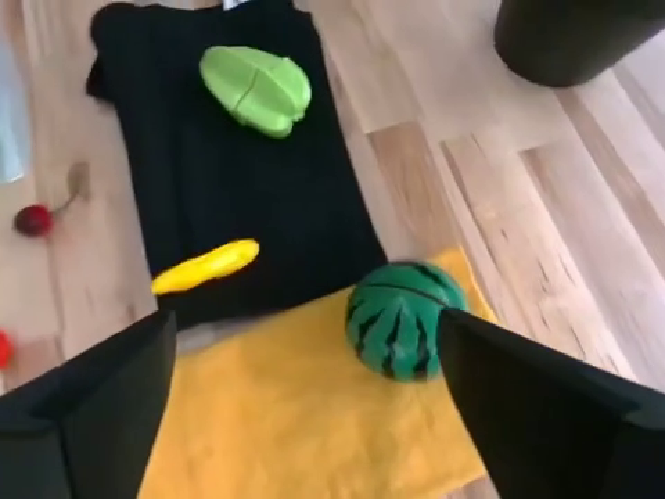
**To bring the green striped watermelon toy and the gripper together by moving only the gripper, which way should it go in the camera view: left or right?**
right

**Would moving the gripper left in the camera's view bring it closer to the green striped watermelon toy?**
no

